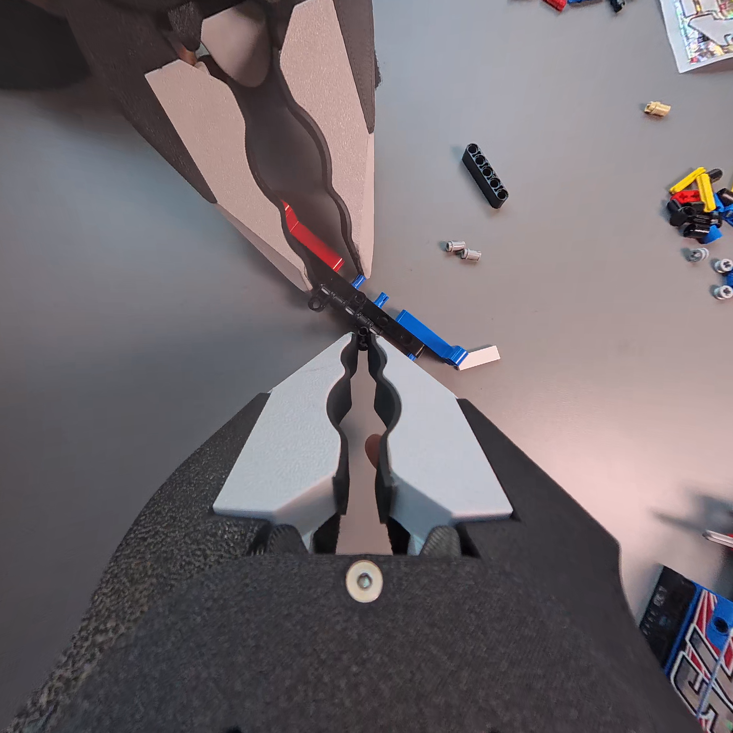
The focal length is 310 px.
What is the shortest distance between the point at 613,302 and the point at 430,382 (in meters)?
0.150

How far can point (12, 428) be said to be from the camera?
16.1 centimetres

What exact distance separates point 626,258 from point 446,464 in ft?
0.632

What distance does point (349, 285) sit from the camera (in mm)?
165

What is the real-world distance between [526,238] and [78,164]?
0.263 m

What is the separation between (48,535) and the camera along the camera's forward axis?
156mm

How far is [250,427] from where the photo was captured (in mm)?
84

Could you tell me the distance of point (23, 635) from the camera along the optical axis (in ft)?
0.493

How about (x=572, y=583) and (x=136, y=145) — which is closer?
(x=572, y=583)

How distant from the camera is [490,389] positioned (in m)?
0.171

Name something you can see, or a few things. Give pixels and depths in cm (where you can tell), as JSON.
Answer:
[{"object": "blue panel", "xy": [428, 337], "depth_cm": 16.5}, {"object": "small black connector", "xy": [363, 331]}, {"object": "printed sheet", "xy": [701, 31], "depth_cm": 19.3}]

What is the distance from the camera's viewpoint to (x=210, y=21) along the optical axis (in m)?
0.109

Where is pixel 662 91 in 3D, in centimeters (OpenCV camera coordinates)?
(18.6, -17.3, 19.3)

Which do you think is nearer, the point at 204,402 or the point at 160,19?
the point at 160,19

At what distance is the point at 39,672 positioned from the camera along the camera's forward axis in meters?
0.149

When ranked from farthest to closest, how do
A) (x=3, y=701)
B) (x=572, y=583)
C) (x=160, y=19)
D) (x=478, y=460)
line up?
1. (x=3, y=701)
2. (x=160, y=19)
3. (x=478, y=460)
4. (x=572, y=583)

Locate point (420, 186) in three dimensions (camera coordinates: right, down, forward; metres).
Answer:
(0.032, -0.107, 0.183)

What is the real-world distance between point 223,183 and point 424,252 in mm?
107
